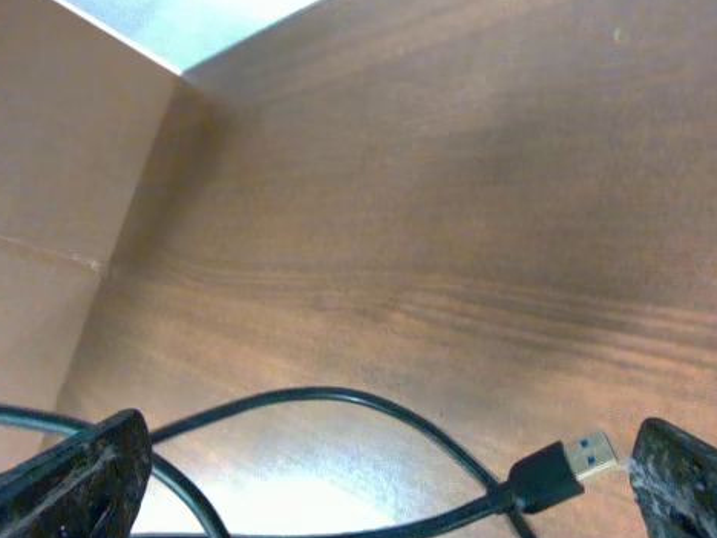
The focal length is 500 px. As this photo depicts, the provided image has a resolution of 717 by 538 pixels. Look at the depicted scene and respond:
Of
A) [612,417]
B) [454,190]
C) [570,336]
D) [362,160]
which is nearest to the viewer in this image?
[612,417]

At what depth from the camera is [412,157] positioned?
449 millimetres

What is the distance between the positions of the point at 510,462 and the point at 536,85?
274mm

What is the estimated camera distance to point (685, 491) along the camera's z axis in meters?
0.075

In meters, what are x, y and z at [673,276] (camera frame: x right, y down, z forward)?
(0.175, 0.004, 0.262)

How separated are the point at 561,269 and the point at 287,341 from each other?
11.08 inches

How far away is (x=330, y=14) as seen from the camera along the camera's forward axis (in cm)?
65.3

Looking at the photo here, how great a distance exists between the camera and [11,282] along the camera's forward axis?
0.879m

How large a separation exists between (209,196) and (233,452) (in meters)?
0.384

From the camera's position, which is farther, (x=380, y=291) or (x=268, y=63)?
(x=268, y=63)

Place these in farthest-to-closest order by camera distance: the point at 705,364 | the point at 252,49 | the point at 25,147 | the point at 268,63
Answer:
1. the point at 25,147
2. the point at 252,49
3. the point at 268,63
4. the point at 705,364

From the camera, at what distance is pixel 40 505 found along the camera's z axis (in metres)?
0.070

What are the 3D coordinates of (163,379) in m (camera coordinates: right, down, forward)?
(-0.251, 0.142, 0.663)

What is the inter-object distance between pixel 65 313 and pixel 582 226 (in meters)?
0.924

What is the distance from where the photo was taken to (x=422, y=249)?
40.5 centimetres

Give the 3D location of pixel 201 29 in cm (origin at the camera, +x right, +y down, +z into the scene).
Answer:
(-26.5, -40.7, 86.0)

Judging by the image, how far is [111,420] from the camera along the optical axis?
0.293 ft

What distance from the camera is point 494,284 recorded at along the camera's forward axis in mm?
345

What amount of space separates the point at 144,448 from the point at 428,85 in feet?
1.427

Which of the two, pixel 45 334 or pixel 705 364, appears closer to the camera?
pixel 705 364

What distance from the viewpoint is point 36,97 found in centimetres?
88.7

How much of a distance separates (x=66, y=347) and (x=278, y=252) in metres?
0.602

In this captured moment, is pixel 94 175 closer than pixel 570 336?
No
